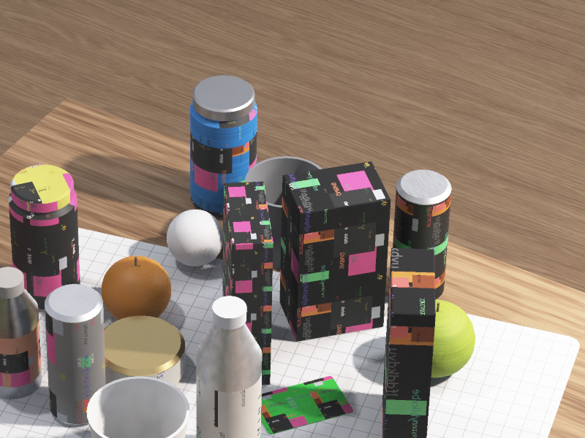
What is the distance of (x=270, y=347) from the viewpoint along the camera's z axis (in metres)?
2.45

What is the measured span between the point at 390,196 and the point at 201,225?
1181 mm

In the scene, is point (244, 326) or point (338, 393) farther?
point (338, 393)

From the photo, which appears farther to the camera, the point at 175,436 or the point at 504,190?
the point at 504,190

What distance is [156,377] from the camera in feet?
8.03

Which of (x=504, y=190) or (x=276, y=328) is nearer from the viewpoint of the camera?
(x=276, y=328)

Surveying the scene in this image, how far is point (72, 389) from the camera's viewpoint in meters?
2.40

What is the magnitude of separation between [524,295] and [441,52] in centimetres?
146.6

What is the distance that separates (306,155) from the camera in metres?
3.81

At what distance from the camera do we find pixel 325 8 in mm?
4108

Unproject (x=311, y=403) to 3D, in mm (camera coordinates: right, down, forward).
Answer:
(18, 174, 2462)

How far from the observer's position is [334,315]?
2.52 metres

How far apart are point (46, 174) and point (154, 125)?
1357 millimetres

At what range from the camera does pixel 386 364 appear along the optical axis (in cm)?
238.1

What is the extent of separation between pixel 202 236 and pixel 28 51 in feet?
4.86

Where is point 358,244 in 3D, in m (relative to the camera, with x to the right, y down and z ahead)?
(0.063, 0.024, 2.473)

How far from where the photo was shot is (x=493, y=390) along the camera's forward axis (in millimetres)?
2482
